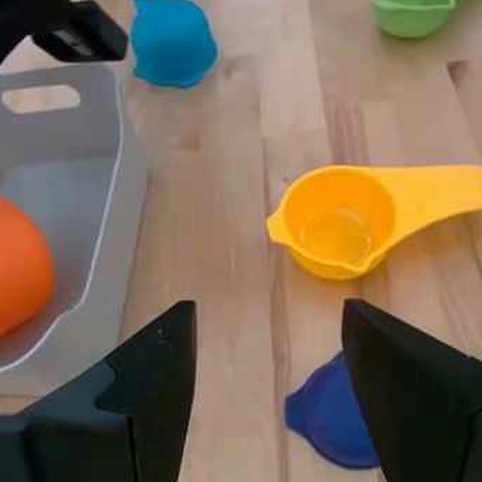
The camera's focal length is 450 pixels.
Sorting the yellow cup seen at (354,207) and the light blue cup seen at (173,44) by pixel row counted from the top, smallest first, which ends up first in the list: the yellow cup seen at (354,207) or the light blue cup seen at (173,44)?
the light blue cup

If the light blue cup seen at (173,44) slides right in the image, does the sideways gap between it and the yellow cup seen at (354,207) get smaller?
yes

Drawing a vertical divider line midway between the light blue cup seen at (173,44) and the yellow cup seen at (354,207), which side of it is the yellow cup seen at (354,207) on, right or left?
right

